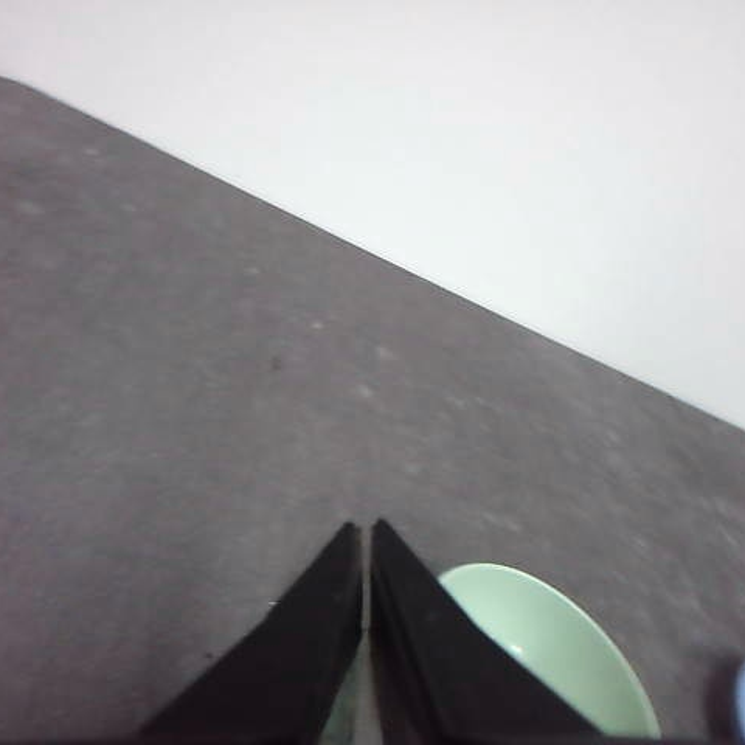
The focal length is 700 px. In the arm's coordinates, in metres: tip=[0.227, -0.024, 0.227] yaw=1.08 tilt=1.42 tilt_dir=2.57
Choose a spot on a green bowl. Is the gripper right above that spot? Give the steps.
Green bowl: pixel (554, 654)
Spot straight below the gripper: below the image
Gap right in the image ≈ 0.199 m
Gap up in the image ≈ 0.167 m
Image right, in the arm's axes = (cos(yaw), sin(yaw)) = (cos(1.08), sin(1.08)) = (0.471, 0.882)
Image up, in the arm's axes = (-sin(yaw), cos(yaw)) = (-0.882, 0.471)
Move = gap right × image right + gap up × image up = 0.199 × (0.471, 0.882) + 0.167 × (-0.882, 0.471) = (-0.054, 0.254) m
Goal = tip + move = (0.227, -0.024) + (-0.054, 0.254) = (0.173, 0.230) m
Distance to move = √((-0.054)² + 0.254²) = 0.260 m
Lined up (within 0.02 m)? 0.260 ≥ 0.02, so no
